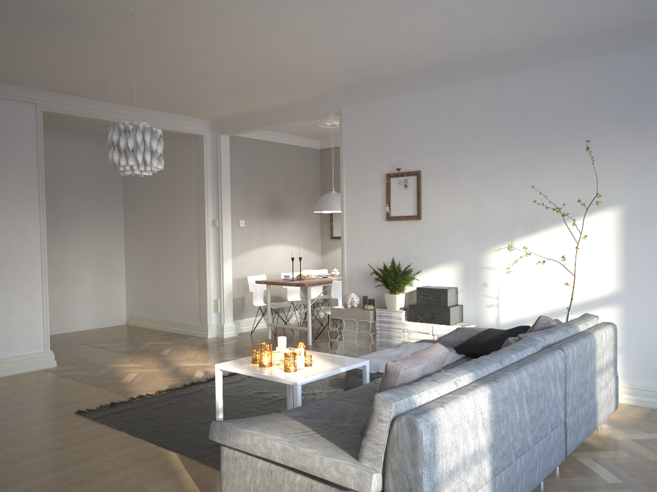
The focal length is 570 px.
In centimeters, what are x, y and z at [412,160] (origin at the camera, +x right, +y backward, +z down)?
(80, -546, -91)

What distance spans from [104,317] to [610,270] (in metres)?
6.82

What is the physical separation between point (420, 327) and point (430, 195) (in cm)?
124

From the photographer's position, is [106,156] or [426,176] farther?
[106,156]

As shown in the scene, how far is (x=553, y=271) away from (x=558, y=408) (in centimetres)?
195

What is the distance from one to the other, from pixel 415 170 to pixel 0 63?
3724mm

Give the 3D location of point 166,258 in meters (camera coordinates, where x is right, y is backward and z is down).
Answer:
(-2.25, -7.91, 0.05)

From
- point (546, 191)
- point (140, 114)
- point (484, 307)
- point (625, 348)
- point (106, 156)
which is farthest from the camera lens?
point (106, 156)

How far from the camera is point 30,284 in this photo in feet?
18.6

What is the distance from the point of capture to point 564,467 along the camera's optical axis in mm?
3162

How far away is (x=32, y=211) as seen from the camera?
5.68 m

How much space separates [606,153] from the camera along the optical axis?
14.3 ft

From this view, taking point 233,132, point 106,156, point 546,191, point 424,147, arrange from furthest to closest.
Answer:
point 106,156, point 233,132, point 424,147, point 546,191

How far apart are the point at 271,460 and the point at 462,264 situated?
330 centimetres

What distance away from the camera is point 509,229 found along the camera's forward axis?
4871mm

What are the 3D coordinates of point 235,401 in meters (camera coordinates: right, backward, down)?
(-0.74, -4.49, 1.16)

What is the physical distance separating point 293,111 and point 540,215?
3.02 m

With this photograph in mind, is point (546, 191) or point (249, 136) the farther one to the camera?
point (249, 136)

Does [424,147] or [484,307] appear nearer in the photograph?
[484,307]

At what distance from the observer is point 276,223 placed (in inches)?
326

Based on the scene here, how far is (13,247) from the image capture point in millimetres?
5547

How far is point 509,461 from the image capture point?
8.04 ft

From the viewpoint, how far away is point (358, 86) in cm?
564
